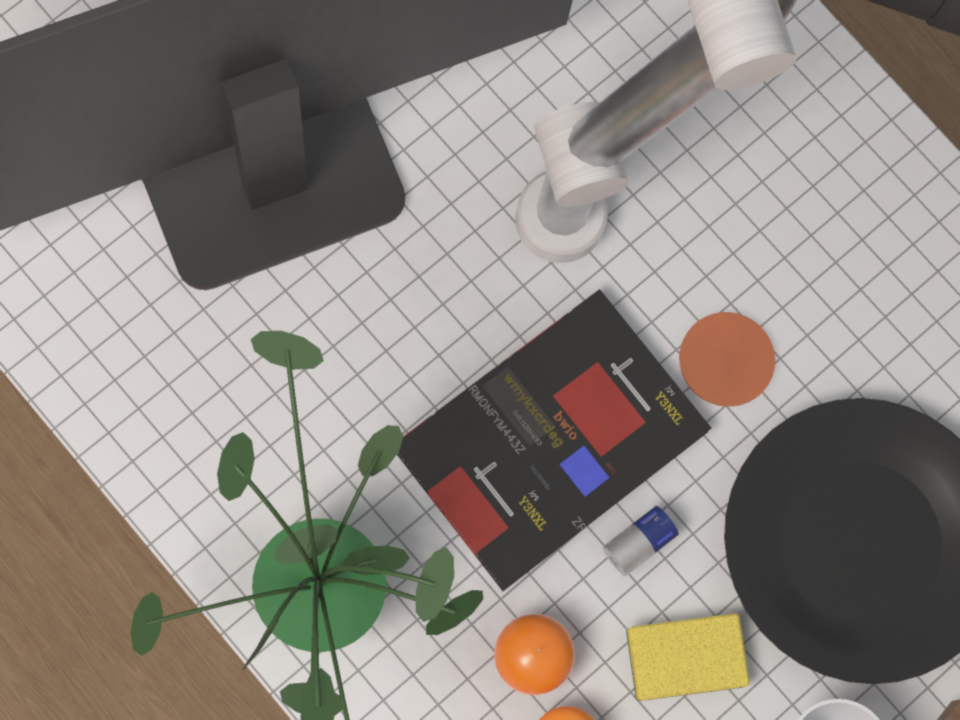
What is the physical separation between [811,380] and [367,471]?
468 millimetres

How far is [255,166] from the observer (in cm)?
171.8

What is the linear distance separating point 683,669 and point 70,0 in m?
0.835

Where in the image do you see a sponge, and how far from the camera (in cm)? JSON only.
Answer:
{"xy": [687, 657], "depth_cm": 174.9}

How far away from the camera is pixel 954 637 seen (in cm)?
177.1

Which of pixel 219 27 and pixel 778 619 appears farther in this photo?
pixel 778 619

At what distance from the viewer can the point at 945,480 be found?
1810 millimetres

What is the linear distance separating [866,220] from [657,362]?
24.8 centimetres

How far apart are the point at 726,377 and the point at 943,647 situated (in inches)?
12.05

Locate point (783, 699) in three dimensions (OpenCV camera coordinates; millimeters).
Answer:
(268, 300, 1771)

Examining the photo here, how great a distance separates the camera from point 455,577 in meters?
1.778

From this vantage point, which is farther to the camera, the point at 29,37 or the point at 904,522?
the point at 904,522

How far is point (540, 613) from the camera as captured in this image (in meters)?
1.776

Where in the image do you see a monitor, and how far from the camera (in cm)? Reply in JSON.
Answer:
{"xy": [241, 92], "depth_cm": 157.2}

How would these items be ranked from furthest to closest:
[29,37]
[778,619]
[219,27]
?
[778,619] → [219,27] → [29,37]

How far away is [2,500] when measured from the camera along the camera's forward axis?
255.0cm

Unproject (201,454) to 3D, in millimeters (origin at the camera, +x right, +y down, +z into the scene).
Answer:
(-248, 84, 1790)

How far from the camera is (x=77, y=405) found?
1.793m

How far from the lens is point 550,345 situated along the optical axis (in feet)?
5.935
